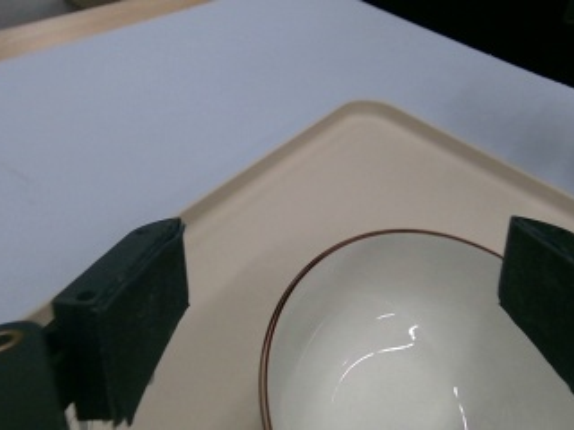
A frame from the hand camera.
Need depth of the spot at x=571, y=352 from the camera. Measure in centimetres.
I'd estimate 7.4 centimetres.

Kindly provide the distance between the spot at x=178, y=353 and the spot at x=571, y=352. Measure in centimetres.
Roughly 15.1 centimetres in a straight line.

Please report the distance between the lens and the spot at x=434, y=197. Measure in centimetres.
Approximately 26.2 centimetres.

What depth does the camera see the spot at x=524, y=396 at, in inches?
The depth is 5.9 inches.

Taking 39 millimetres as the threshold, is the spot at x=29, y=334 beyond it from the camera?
Yes

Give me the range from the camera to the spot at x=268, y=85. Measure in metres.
Approximately 0.335 metres.

